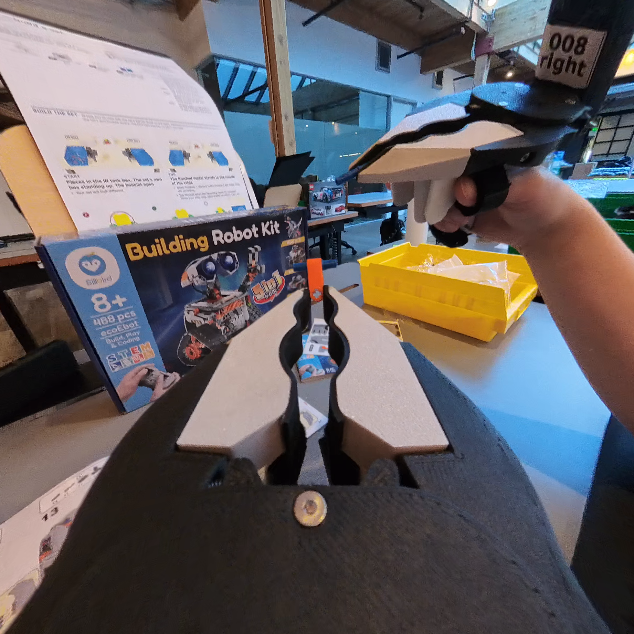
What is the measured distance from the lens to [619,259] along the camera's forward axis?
8.44 inches

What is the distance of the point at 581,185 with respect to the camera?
5.036 ft

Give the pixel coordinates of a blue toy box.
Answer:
(174, 299)

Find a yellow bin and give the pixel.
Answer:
(446, 299)

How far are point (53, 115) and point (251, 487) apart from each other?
1.712ft

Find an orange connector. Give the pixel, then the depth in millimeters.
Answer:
(314, 276), 147 millimeters

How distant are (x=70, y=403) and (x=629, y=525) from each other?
2.027ft

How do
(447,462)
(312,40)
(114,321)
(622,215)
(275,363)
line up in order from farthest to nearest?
(312,40) → (622,215) → (114,321) → (275,363) → (447,462)

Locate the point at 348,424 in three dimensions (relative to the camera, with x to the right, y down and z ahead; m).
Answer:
(0.008, 0.027, 0.070)

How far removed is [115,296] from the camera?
0.31 metres

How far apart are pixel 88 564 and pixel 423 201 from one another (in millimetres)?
221

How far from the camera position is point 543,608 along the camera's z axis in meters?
0.04

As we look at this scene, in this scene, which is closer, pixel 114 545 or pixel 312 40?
pixel 114 545

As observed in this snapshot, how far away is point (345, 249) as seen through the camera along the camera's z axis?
4.14m

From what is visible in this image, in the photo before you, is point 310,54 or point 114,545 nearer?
point 114,545

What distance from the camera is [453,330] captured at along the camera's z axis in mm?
502

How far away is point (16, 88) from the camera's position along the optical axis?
1.092 ft

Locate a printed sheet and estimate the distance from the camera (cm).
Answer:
(113, 135), 39.5 cm

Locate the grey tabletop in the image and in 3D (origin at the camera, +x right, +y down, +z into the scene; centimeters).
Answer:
(517, 378), at (28.3, 8.6, 38.7)

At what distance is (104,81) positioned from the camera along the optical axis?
1.327 feet

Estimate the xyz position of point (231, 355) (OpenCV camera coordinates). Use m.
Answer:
(-0.028, 0.013, 0.091)

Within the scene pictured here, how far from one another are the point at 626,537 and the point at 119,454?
329mm
